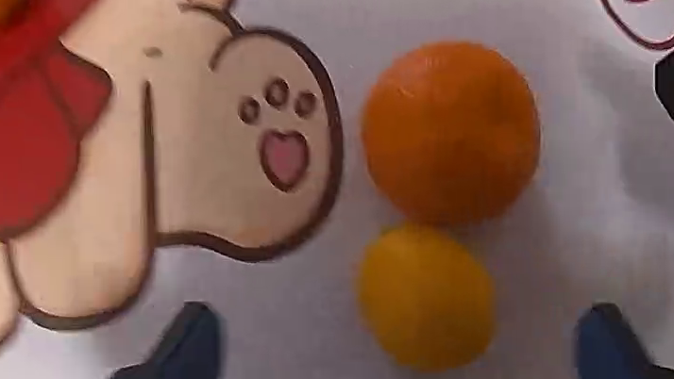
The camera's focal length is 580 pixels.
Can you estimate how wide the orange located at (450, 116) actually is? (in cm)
4.2 cm
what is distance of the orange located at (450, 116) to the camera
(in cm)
12.7 cm
